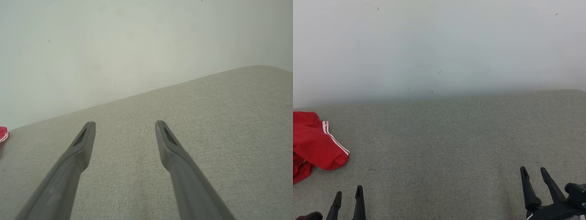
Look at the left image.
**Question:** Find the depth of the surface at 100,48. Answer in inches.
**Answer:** about 23.2 in

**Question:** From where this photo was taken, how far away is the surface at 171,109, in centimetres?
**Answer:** about 34.5 cm

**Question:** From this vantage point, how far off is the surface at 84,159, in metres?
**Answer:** about 0.082 m

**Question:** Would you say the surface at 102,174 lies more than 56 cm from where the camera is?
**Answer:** no

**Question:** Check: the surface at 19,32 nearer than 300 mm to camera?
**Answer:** no

